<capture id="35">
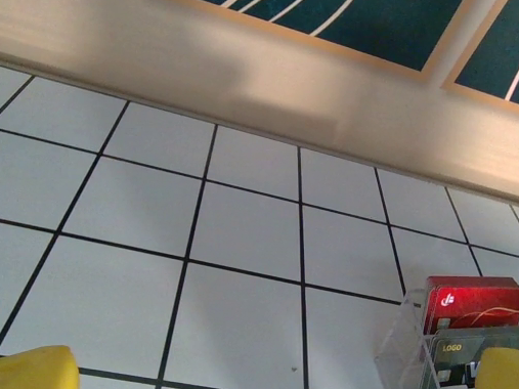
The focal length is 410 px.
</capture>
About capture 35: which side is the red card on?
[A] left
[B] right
[B] right
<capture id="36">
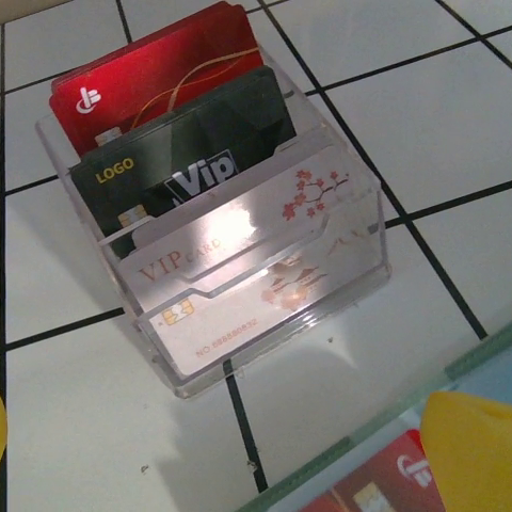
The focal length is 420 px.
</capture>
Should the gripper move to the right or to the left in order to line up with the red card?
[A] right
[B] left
[B] left
